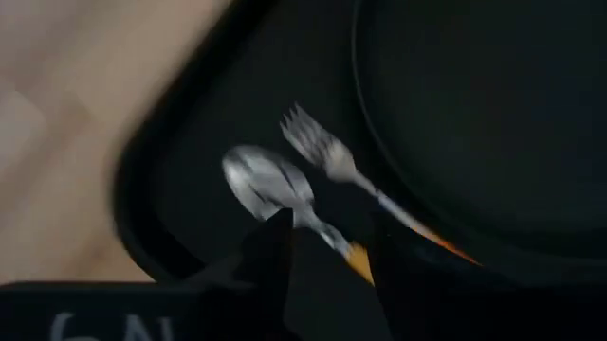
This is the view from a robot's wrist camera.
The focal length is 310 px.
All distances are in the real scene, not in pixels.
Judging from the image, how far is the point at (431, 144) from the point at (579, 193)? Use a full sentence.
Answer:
The estimated distance from the point at (579, 193) to the point at (431, 144) is 104 millimeters.
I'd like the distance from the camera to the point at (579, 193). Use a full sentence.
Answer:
Relative to the camera, the point at (579, 193) sits at a depth of 204 millimeters.
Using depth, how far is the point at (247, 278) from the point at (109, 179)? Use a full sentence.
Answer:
Measured point to point, the point at (247, 278) and the point at (109, 179) are 200 millimeters apart.
